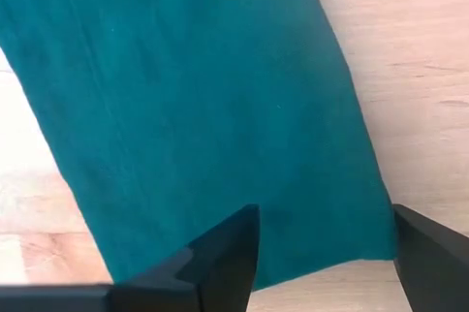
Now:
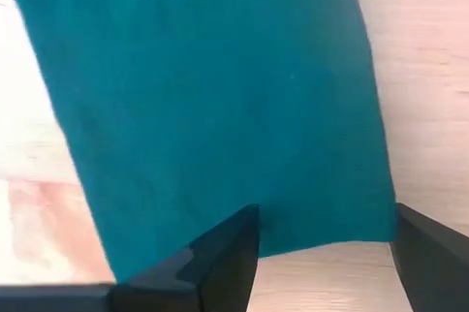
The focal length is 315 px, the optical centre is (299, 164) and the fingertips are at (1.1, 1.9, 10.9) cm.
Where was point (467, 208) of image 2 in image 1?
[464, 214]
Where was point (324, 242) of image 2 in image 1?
[326, 266]
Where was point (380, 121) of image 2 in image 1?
[366, 134]
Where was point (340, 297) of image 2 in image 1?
out of view
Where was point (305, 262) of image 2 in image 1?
[311, 285]
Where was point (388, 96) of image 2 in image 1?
[371, 114]
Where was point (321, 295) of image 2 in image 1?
out of view
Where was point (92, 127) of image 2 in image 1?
[96, 178]
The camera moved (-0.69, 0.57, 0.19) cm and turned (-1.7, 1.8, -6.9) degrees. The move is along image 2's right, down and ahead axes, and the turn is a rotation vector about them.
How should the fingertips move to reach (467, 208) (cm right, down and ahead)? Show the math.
In image 1: (464, 214)
Lens distortion: small
Without the rotation = (464, 214) rotated by (1.7, -1.8, 6.9) degrees = (444, 222)
Disparity in x = 444 − 467 = -23 px
Pixels from centre = 444 − 299 = 145 px
Depth = (focal length × move right − pixels from centre × move ahead) / disparity = (315 × (-0.69) − 145 × 0.19) / (-23) = (-217.35 − 27.55) / (-23) = -244.9 / (-23) = 10.6 cm
Right of the camera = (x − centre x) × depth / focal length = (467 − 299) × 10.6 / 315 = 5.7 cm
Down from the camera = (y − centre y) × depth / focal length = (208 − 164) × 10.6 / 315 = 1.5 cm
From the fingertips = (right, down, depth) − fingertips = (5.7, 1.5, 10.6) − (1.1, 1.9, 10.9) = (4.6, -0.4, -0.3) cm
Between the fingers? maybe
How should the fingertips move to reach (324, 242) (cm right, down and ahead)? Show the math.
In image 1: (326, 266)
Lens distortion: small
Without the rotation = (326, 266) rotated by (1.7, -1.8, 6.9) degrees = (304, 258)
Disparity in x = 304 − 324 = -20 px
Pixels from centre = 304 − 299 = 5 px
Depth = (focal length × move right − pixels from centre × move ahead) / disparity = (315 × (-0.69) − 5 × 0.19) / (-20) = (-217.35 − 0.95) / (-20) = -218.3 / (-20) = 10.9 cm
Right of the camera = (x − centre x) × depth / focal length = (324 − 299) × 10.9 / 315 = 0.9 cm
Down from the camera = (y − centre y) × depth / focal length = (242 − 164) × 10.9 / 315 = 2.7 cm
From the fingertips = (right, down, depth) − fingertips = (0.9, 2.7, 10.9) − (1.1, 1.9, 10.9) = (-0.2, 0.8, 0.0) cm
Between the fingers? yes
